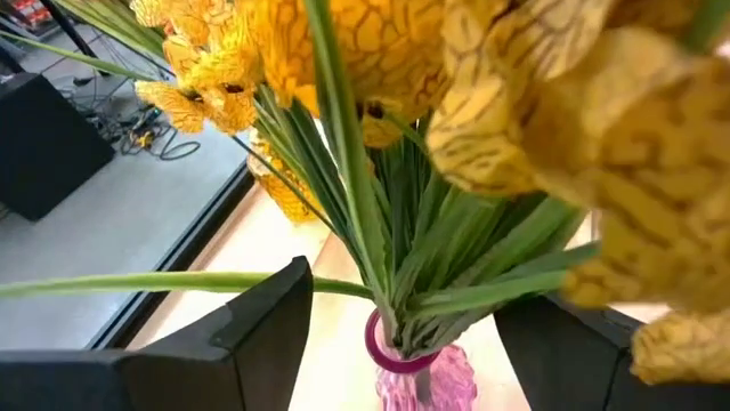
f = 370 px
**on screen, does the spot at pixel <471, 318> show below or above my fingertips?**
below

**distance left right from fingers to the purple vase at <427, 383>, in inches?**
0.8 in to the right

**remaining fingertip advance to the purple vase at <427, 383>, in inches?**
2.1 in

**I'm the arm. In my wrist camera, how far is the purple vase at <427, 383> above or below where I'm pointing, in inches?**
3.8 in down

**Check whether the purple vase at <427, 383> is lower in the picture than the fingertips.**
yes

